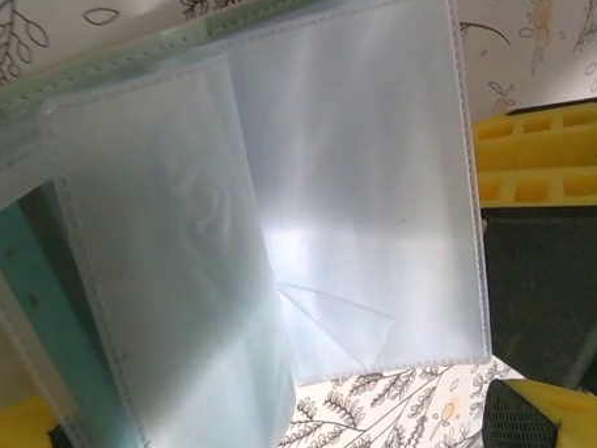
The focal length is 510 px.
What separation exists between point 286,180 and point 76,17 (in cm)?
5.3

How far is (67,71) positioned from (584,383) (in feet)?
0.466

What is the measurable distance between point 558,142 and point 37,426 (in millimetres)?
142

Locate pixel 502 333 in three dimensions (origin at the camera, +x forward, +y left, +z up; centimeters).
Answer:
(13.4, -5.3, -2.9)

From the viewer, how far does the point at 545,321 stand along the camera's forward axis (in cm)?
12.5

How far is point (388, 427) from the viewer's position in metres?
0.204

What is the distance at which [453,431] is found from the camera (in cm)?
24.4

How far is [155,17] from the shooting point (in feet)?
0.338

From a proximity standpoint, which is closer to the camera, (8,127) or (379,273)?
(8,127)

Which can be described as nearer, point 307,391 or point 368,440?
point 307,391

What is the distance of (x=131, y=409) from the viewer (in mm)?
83

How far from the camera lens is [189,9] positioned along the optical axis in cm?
10.7

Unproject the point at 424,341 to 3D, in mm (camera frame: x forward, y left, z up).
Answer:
(129, -32, -30)

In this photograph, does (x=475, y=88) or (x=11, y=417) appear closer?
(x=11, y=417)

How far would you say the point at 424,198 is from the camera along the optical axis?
0.113m

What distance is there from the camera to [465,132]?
0.349ft

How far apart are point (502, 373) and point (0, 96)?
0.254 metres
